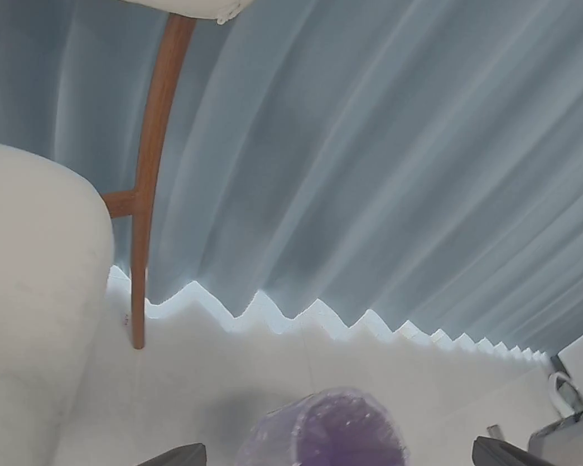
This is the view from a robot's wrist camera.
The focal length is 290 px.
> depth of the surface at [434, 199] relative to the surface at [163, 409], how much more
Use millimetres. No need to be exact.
142 millimetres
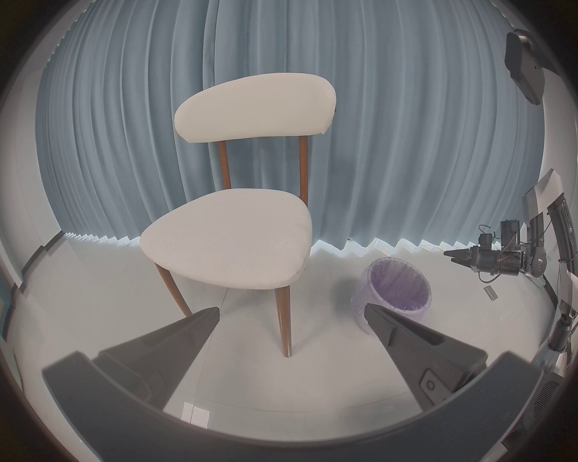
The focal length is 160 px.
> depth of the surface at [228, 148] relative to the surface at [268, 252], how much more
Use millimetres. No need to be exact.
288 millimetres
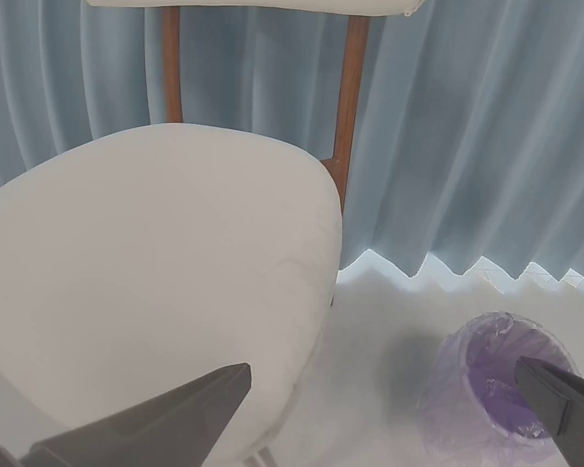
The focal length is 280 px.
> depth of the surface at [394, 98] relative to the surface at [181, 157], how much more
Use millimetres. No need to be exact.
178 millimetres
